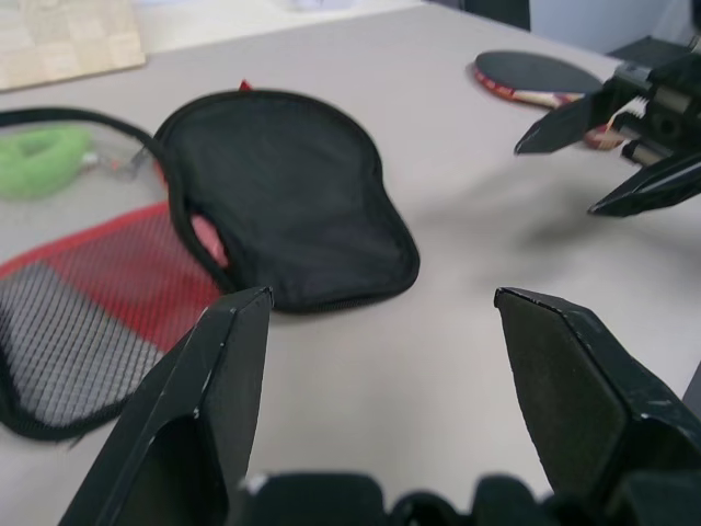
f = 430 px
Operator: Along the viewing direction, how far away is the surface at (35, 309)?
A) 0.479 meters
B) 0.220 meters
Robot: B)
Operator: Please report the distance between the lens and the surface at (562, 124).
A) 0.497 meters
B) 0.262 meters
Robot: B)
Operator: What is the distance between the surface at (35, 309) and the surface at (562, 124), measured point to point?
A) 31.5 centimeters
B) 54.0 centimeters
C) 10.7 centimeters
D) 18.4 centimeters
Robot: A)
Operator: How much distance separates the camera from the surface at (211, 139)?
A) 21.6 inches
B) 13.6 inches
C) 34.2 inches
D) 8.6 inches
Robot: B)
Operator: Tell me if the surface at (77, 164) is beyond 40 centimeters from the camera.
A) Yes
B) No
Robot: B)
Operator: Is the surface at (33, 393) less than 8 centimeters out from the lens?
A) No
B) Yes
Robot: A)
